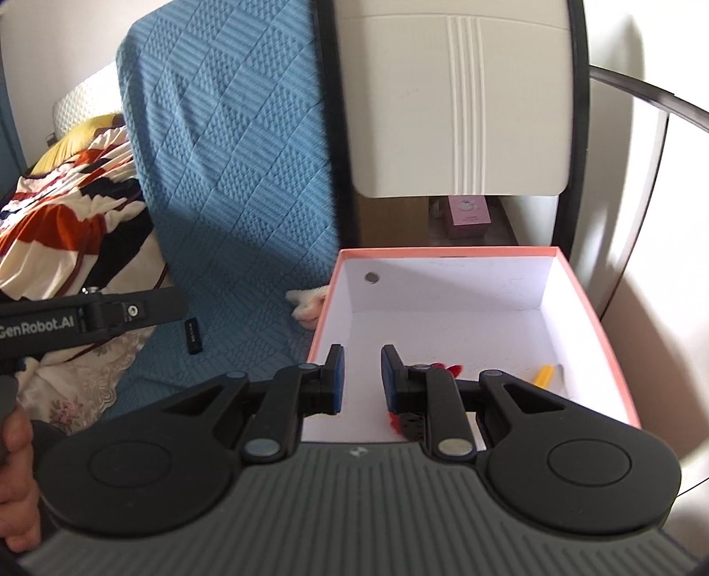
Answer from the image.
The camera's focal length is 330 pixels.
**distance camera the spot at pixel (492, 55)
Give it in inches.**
11.8 inches

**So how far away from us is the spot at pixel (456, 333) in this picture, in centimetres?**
45.0 centimetres

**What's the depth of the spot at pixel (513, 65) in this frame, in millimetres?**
302 millimetres

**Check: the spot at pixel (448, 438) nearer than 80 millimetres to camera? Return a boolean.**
true

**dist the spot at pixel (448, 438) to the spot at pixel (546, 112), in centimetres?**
42.2 centimetres

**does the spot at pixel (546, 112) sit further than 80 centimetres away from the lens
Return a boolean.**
false

